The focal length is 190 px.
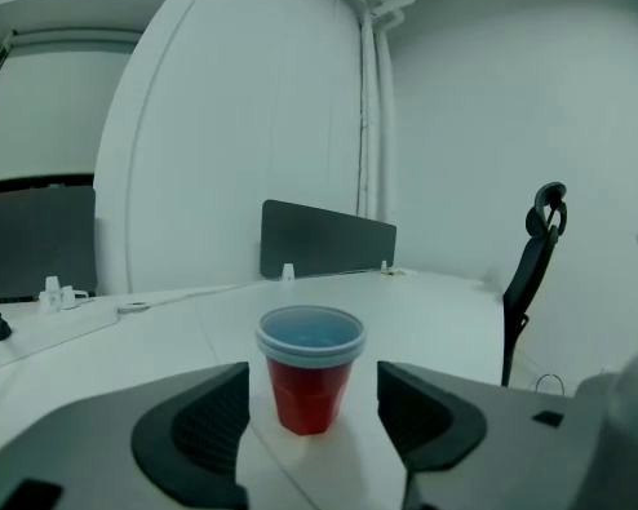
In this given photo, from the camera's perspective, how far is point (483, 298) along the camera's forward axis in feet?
1.713

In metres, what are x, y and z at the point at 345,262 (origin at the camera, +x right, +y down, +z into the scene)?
(0.112, 0.032, 0.819)

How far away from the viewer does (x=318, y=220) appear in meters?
0.696

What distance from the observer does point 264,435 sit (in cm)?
10.5

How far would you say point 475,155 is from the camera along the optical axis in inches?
35.11

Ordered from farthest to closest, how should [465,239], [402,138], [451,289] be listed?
[402,138] → [465,239] → [451,289]

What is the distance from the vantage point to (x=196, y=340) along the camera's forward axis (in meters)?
0.232

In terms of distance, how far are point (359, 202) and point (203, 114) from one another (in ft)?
2.648

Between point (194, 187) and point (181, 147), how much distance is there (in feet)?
0.425

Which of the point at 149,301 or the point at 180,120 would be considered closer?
the point at 149,301

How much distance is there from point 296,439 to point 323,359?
0.278 ft

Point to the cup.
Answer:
[313, 371]

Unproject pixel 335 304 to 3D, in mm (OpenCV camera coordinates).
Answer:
(37, 112, 435)

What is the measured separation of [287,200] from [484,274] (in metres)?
1.085

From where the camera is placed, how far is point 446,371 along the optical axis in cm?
18.8

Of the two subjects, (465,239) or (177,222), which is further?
(465,239)

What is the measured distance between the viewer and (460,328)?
0.308 metres

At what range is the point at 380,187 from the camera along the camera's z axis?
115.8 cm
